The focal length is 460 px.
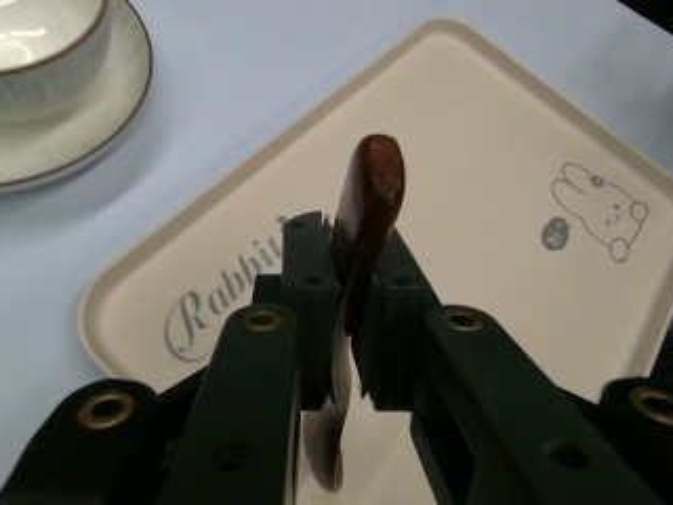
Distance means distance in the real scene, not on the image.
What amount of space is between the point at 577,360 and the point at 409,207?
14.1cm

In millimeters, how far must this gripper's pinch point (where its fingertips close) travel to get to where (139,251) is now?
162

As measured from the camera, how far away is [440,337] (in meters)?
0.073

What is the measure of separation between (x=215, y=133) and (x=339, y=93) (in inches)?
3.58

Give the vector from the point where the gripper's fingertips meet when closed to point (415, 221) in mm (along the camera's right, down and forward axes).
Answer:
(49, -22, 189)

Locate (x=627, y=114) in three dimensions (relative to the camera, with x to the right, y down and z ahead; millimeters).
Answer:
(257, -122, 420)

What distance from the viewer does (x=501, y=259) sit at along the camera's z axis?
0.308m

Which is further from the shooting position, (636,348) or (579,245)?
(579,245)

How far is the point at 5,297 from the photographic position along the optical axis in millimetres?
217

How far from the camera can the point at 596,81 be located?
0.428m

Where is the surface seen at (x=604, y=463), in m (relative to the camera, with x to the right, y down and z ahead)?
(0.029, 0.023, 0.051)

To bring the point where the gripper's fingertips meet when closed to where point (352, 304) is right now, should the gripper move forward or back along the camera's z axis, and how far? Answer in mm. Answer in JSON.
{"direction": "back", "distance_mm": 18}

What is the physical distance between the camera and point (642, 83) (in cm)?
44.7

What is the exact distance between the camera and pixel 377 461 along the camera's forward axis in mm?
235

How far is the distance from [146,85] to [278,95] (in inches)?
3.77

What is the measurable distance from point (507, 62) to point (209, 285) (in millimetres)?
309

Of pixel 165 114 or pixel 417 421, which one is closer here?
pixel 417 421

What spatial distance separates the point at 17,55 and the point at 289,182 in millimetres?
169

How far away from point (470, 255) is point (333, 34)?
0.663 ft

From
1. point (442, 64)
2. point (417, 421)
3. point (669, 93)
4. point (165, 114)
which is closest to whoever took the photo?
point (417, 421)

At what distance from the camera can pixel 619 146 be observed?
379mm

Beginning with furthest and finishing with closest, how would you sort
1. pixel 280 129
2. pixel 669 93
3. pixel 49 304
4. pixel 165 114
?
pixel 669 93 > pixel 280 129 > pixel 165 114 > pixel 49 304

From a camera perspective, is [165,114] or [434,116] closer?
[165,114]

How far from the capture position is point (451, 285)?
289 millimetres

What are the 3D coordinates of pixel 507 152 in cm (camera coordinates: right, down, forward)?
(12.9, -7.5, 35.3)

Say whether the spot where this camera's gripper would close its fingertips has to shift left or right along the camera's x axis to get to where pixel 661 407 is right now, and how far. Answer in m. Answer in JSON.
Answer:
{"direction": "right", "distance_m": 0.042}

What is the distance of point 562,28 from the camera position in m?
0.451
